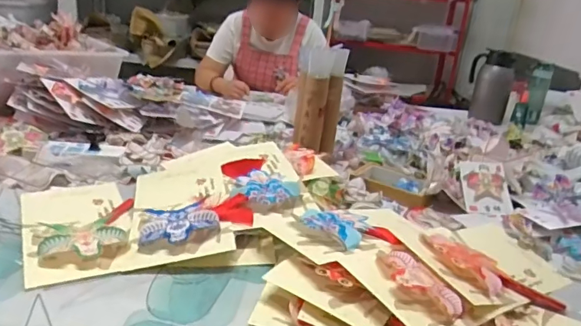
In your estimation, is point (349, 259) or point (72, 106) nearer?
point (349, 259)

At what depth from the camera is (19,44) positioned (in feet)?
5.151

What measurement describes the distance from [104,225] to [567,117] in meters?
1.914

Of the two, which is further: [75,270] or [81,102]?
[81,102]

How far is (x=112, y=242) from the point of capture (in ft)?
2.503

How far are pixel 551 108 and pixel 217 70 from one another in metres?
1.503

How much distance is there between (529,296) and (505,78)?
1.362 meters

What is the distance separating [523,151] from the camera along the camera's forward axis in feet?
4.757

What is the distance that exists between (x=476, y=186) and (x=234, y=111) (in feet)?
2.410

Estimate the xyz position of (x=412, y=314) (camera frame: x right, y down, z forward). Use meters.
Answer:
(0.154, 0.191, 0.591)

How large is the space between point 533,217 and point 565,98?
4.773 ft

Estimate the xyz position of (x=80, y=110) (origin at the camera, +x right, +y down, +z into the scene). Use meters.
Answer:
(-0.532, -0.132, 1.186)

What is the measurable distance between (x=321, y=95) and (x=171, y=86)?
643mm

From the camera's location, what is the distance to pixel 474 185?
1.104m

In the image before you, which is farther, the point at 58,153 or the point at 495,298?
the point at 58,153

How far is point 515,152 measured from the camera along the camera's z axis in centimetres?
145.6

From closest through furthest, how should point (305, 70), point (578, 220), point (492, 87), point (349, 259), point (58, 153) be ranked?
point (349, 259) < point (578, 220) < point (58, 153) < point (305, 70) < point (492, 87)

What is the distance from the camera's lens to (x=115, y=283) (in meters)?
0.681

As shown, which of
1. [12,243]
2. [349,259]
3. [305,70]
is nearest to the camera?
[349,259]

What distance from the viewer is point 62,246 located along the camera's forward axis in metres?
0.734

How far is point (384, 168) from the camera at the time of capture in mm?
1176

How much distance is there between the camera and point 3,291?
644 mm

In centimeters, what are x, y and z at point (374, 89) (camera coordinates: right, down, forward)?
(31.4, -27.6, 175.2)
